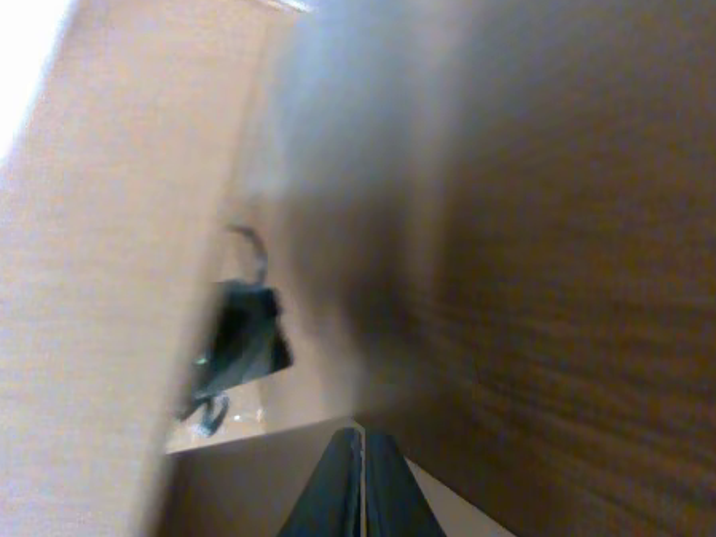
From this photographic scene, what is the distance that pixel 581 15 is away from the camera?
8.5 centimetres

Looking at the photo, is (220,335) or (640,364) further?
(220,335)

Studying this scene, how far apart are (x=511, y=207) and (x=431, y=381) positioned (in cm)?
7.7

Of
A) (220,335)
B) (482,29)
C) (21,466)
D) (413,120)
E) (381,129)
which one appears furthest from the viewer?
(220,335)

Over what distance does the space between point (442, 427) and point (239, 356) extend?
161 millimetres

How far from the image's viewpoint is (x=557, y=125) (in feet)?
0.313

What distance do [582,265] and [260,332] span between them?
0.228 metres

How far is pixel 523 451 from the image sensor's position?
124 mm

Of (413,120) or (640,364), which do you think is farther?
(413,120)

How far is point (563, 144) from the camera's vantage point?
94mm

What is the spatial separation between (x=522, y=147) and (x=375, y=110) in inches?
3.31

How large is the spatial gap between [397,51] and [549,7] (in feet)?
0.227

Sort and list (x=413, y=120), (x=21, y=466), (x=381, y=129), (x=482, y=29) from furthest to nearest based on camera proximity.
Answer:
(x=381, y=129) → (x=413, y=120) → (x=482, y=29) → (x=21, y=466)

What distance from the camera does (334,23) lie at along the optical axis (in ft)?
0.680

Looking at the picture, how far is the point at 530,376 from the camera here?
0.381 ft

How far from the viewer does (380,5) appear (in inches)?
6.35

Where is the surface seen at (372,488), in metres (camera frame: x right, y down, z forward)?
(0.002, 0.029, 0.069)

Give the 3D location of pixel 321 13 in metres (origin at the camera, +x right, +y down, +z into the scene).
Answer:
(-0.016, -0.109, 0.219)

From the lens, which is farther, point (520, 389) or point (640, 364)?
point (520, 389)

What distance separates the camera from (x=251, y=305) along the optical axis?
0.952 ft

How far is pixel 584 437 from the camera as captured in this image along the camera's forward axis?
0.102 m

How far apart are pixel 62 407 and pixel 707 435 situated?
102 mm

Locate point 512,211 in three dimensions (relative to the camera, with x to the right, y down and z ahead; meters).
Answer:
(0.034, -0.013, 0.113)
